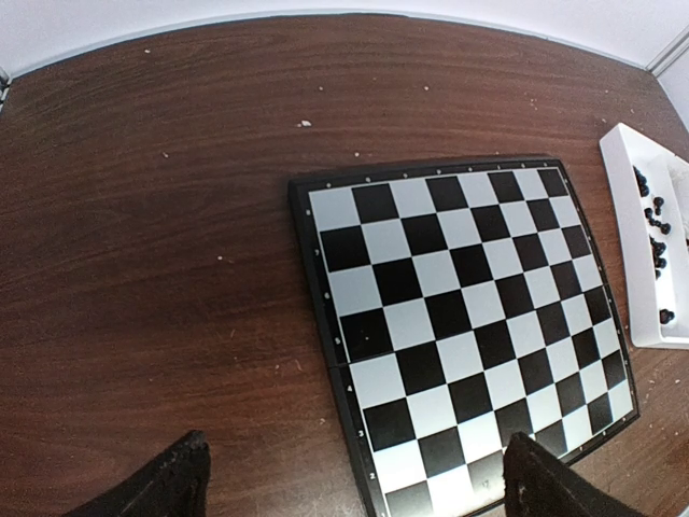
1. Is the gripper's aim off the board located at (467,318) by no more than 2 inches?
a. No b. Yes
a.
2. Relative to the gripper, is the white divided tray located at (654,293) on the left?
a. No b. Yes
a.
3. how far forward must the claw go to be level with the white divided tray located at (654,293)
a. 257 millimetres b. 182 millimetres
b.
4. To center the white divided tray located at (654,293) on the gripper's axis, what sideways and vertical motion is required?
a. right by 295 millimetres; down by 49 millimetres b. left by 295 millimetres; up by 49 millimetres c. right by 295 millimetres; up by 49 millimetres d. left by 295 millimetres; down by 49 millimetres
a.
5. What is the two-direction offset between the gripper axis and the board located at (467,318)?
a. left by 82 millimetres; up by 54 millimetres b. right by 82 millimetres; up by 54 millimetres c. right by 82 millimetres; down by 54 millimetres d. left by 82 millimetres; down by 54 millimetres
c.
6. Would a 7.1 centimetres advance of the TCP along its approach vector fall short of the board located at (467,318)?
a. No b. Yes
b.
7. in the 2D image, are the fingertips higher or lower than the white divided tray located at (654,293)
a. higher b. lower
b.
